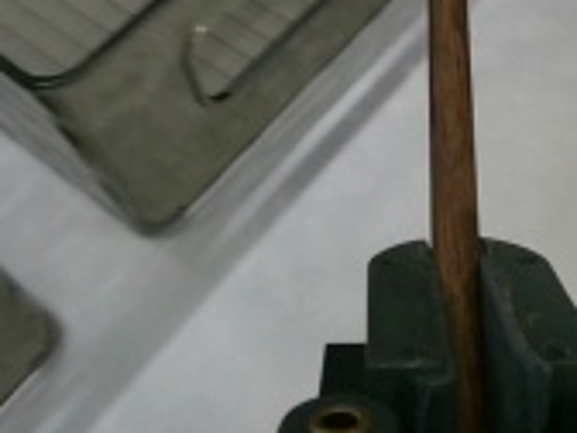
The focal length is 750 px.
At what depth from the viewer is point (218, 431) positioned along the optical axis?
20.5 cm

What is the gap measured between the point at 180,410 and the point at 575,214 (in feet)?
0.424

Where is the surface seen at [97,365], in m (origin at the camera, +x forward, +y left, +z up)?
(0.220, 0.053, -0.043)

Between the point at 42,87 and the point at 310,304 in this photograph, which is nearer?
the point at 42,87

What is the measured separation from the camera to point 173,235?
23.7 centimetres

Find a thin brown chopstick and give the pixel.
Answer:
[451, 46]

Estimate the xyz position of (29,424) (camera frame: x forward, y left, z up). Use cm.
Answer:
(21.5, 7.1, -5.8)

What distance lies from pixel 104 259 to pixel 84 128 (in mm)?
61

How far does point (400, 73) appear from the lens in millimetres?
254

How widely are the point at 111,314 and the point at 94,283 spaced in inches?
0.48

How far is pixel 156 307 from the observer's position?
0.226 metres

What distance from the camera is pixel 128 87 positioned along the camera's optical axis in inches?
7.37

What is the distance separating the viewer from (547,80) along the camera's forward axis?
0.244 metres

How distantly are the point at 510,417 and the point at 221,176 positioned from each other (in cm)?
17.5

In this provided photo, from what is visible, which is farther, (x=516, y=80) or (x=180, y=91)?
(x=516, y=80)

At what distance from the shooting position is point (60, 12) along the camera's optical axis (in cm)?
28.8

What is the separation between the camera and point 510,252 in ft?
0.336

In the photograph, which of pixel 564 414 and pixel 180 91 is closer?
pixel 564 414
